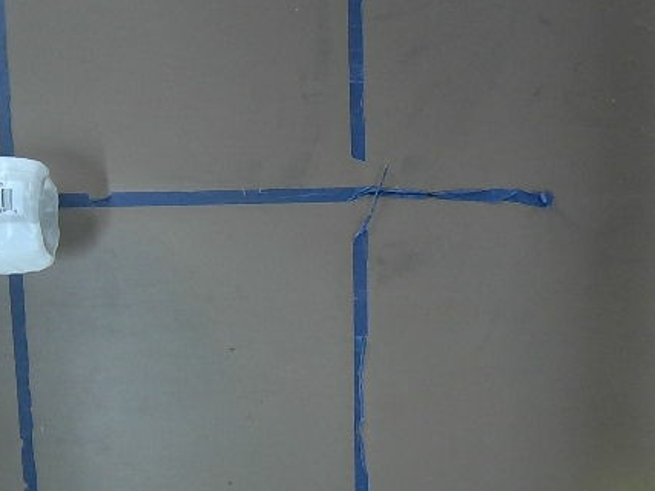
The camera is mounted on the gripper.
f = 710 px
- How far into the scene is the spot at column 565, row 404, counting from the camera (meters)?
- 0.512 meters.
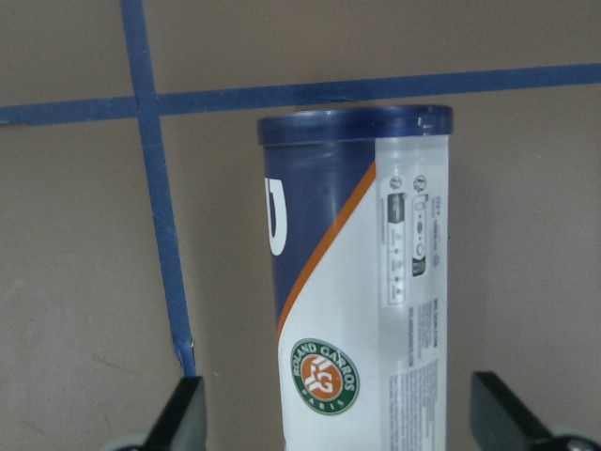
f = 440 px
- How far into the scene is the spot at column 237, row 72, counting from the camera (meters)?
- 0.207 meters.
